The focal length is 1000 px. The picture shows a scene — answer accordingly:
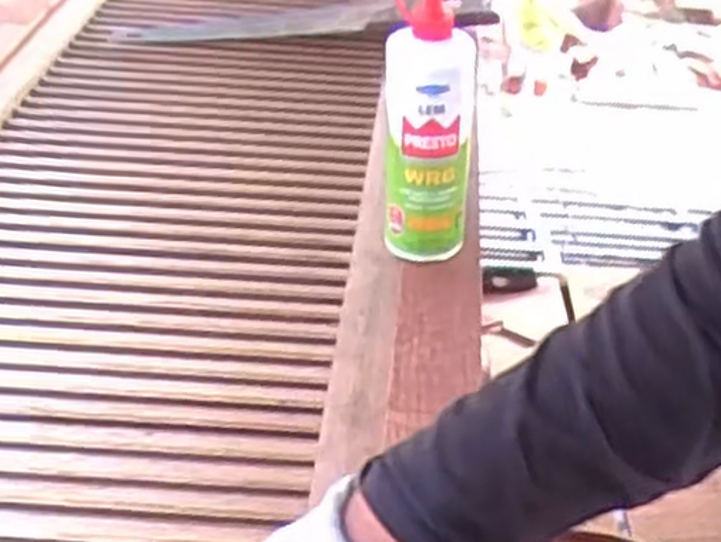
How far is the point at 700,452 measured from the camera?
0.467m

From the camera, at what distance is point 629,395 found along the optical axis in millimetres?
439

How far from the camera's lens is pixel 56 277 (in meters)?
0.846

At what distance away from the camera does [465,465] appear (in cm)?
45.4

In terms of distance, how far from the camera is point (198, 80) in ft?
3.965

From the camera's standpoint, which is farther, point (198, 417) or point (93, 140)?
point (93, 140)

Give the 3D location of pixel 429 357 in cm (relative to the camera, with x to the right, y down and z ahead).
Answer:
(5.0, 6.2, 72.8)

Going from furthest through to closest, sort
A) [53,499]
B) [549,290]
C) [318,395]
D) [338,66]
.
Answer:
[549,290], [338,66], [318,395], [53,499]

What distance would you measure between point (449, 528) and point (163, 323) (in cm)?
38.7

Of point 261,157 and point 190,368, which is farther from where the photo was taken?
point 261,157

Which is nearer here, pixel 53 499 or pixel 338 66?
pixel 53 499

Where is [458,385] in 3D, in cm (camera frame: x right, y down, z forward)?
(6.8, 8.0, 69.9)

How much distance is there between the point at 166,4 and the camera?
1319mm

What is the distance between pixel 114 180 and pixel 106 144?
105 mm

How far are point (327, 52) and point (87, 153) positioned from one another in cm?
32.4

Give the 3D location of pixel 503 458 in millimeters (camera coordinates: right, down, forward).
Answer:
(65, 85, 457)

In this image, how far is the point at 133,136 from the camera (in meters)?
1.097

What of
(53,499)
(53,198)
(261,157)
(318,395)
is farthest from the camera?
(261,157)

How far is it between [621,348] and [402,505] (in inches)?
4.87

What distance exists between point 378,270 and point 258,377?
0.144 meters

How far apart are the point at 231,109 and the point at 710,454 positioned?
2.638 ft

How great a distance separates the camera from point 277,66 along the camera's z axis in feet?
3.969

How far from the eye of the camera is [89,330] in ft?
2.558
